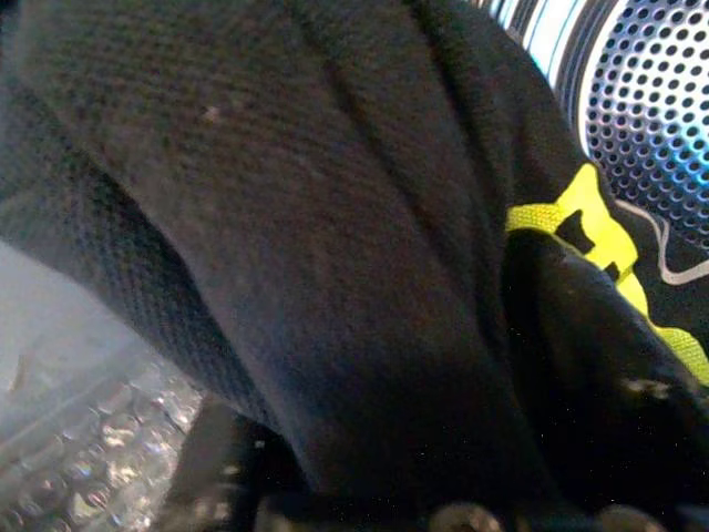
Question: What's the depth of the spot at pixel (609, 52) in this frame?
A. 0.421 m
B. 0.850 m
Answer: A. 0.421 m

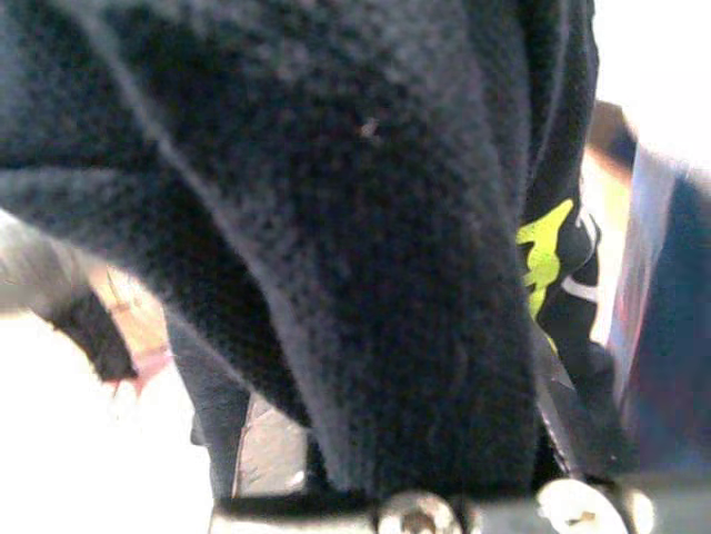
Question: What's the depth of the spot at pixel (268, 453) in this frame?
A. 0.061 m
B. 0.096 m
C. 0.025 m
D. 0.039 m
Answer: A. 0.061 m

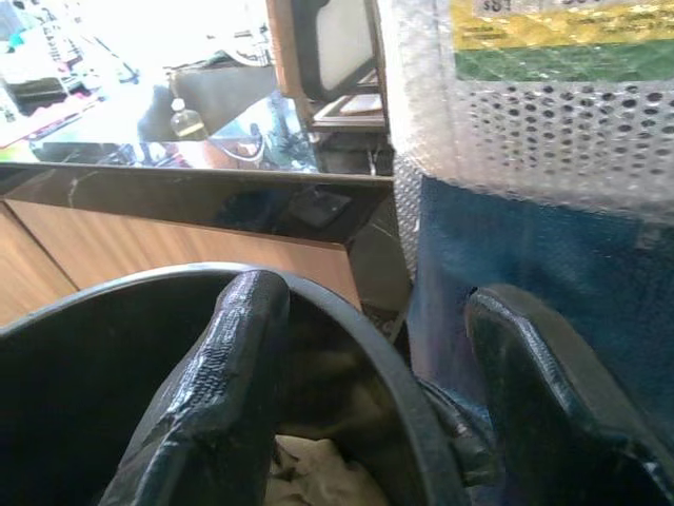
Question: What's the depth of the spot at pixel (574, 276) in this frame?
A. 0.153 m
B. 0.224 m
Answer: B. 0.224 m

